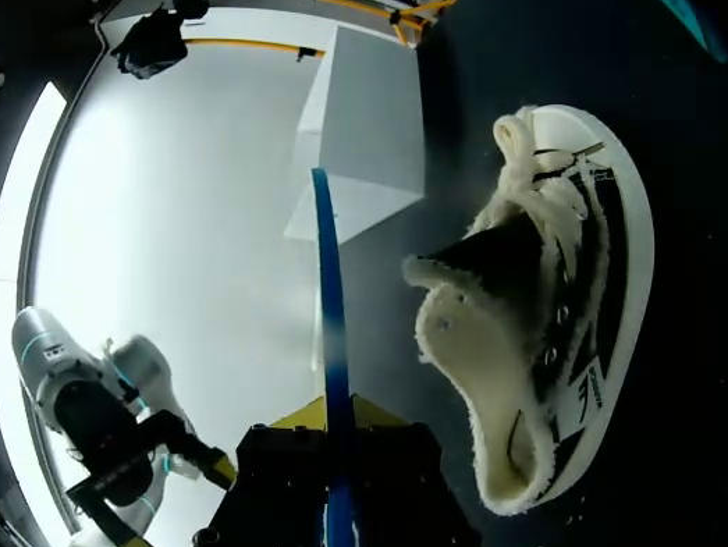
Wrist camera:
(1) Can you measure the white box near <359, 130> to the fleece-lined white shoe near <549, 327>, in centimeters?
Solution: 32.7 centimeters
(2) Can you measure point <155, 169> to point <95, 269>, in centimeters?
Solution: 65.1 centimeters
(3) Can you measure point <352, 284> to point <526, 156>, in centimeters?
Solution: 49.0 centimeters
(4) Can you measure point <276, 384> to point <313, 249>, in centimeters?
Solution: 75.2 centimeters
